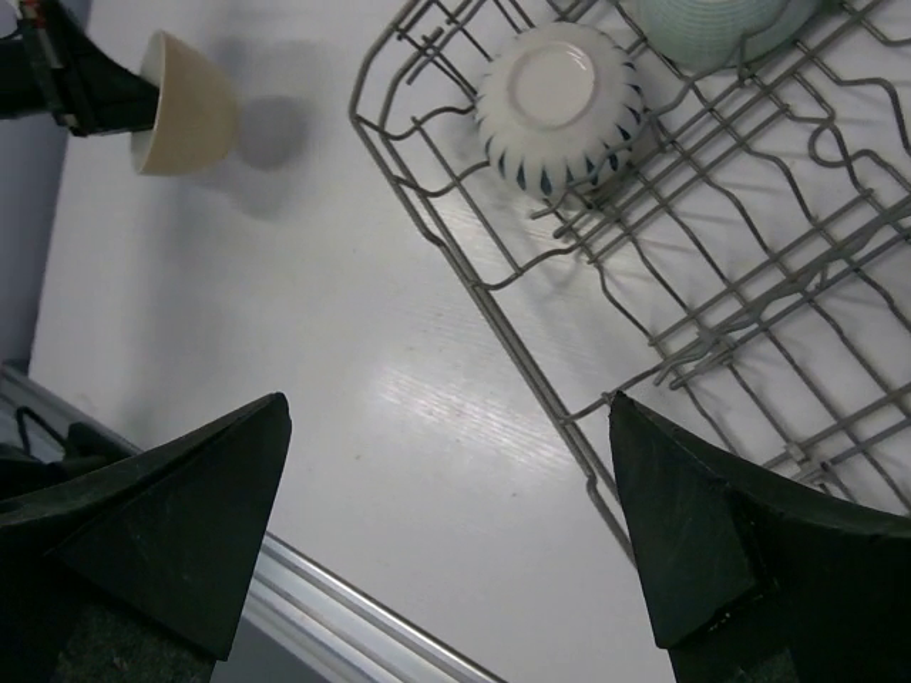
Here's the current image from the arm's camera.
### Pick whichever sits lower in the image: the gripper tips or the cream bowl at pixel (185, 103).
the gripper tips

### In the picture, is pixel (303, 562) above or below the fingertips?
below

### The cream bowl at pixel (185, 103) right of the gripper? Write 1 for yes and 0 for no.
0

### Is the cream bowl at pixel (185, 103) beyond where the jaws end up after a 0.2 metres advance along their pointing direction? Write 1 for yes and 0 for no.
1

